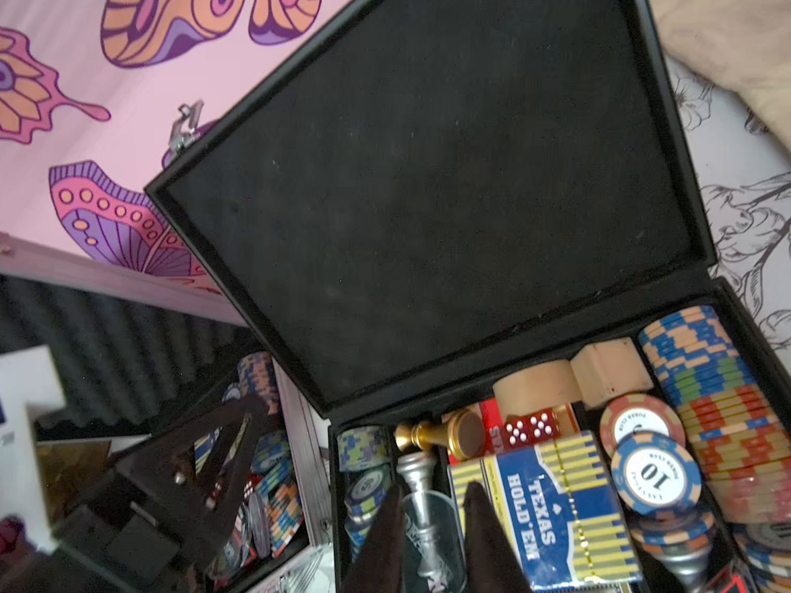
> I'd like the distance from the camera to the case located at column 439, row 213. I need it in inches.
8.8 inches
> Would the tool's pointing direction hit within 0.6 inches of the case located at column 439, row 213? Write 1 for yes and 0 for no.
0
